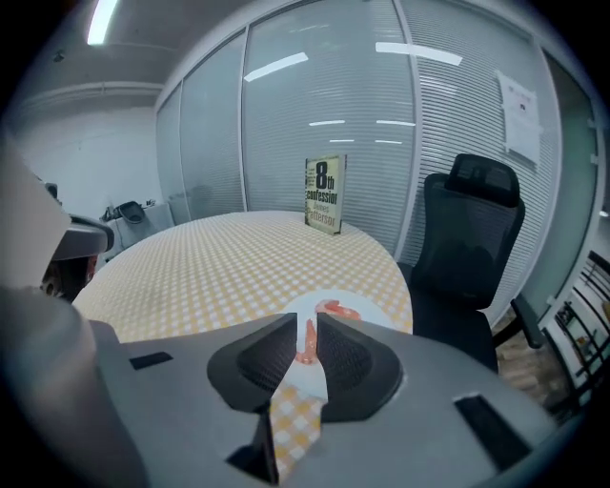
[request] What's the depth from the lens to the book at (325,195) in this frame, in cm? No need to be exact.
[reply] 45 cm
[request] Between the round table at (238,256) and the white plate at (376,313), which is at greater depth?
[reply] The round table
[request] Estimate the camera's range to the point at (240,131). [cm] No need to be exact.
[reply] 83 cm
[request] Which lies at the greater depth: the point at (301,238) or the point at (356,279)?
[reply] The point at (301,238)
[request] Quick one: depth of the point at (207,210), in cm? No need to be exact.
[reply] 131 cm
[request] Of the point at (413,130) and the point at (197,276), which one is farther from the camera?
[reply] The point at (413,130)
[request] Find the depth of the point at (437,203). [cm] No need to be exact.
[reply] 49 cm
